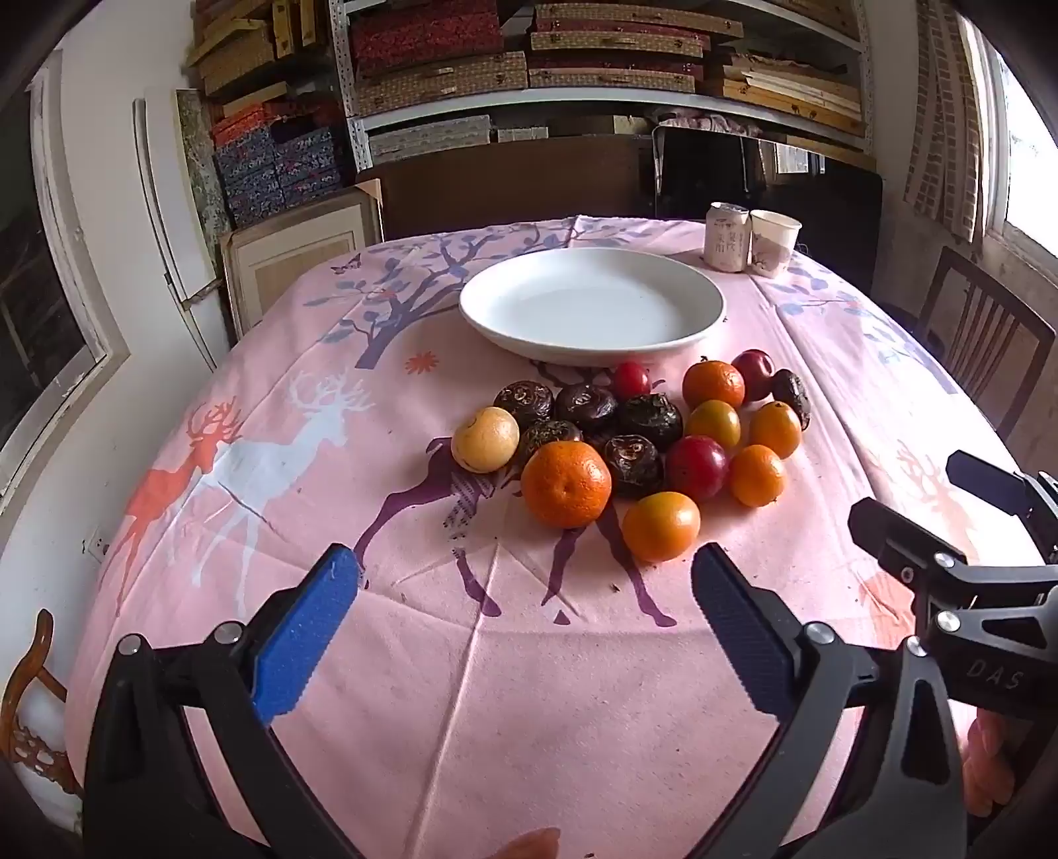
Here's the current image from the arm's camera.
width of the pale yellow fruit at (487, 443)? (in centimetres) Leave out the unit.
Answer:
4.3
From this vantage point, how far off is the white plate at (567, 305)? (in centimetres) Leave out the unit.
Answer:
40.5
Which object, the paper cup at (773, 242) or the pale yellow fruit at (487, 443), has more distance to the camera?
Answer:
paper cup
